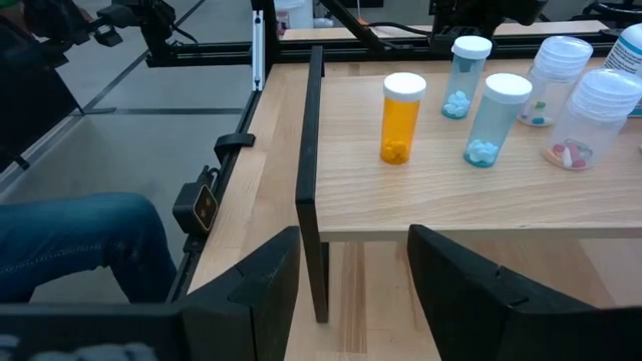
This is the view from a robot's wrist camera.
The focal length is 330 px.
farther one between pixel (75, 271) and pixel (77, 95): Pixel (77, 95).
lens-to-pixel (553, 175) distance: 22.4 cm.
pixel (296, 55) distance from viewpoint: 67.4 cm.
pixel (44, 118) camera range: 189.0 cm.
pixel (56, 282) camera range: 121.7 cm.
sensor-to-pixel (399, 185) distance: 22.6 cm.
